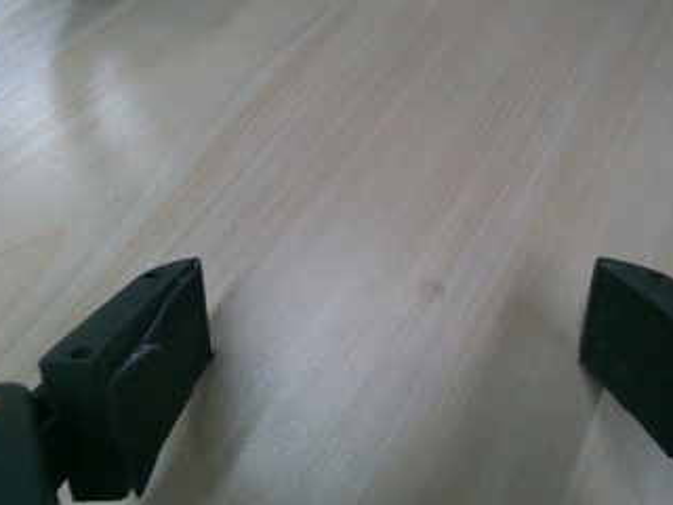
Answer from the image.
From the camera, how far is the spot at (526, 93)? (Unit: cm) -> 14.1 cm
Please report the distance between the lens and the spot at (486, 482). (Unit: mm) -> 90 mm
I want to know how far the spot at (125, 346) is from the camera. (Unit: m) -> 0.065 m
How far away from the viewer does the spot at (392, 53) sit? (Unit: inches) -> 5.9 in
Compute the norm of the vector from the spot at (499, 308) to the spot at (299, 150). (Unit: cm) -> 7.0 cm
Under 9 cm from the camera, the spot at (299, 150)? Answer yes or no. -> no
